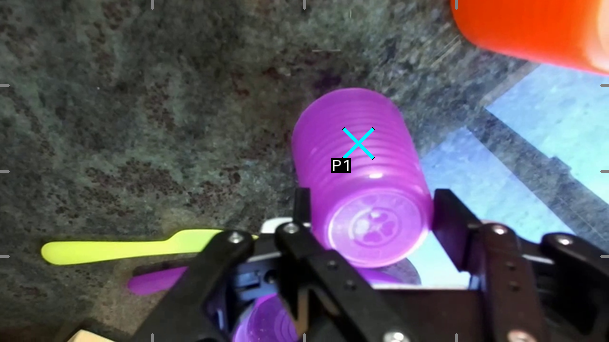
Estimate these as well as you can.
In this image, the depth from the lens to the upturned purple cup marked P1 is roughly 16.2 cm.
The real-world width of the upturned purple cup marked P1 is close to 5.5 cm.
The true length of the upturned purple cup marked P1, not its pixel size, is 9.7 cm.
